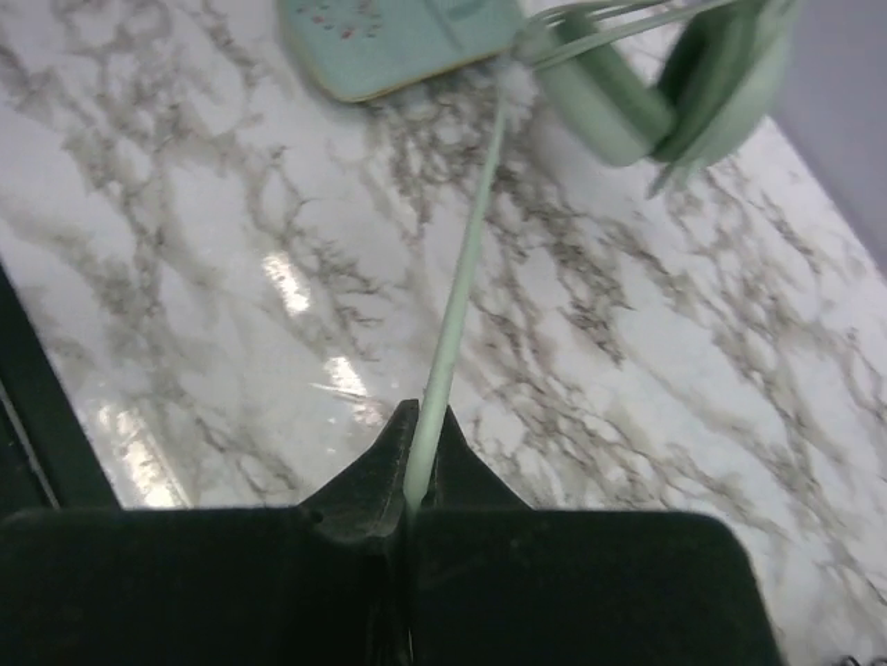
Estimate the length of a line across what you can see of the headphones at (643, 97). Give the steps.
True span ~ 13.1 cm
Edge pixels: (546, 97), (775, 97)
Span in the image = 775 - 546 = 229 px
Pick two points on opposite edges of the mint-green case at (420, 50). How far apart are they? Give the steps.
True span ~ 18.9 cm
Edge pixels: (293, 50), (503, 50)
Span in the image = 503 - 293 = 210 px
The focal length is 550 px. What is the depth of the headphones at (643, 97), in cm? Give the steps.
Distance from the camera = focal length * true span / span in the image = 550 * 13.1 / 229 = 31.5 cm
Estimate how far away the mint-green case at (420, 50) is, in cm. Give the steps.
Distance from the camera = focal length * true span / span in the image = 550 * 18.9 / 210 = 49.5 cm
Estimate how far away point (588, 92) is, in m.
0.32
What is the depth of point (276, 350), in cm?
41.0
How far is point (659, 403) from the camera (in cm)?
46.5
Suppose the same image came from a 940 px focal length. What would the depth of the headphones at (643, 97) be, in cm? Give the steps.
Distance from the camera = focal length * true span / span in the image = 940 * 13.1 / 229 = 53.8 cm
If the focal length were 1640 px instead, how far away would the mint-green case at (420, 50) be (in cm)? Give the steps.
Distance from the camera = focal length * true span / span in the image = 1640 * 18.9 / 210 = 147.6 cm
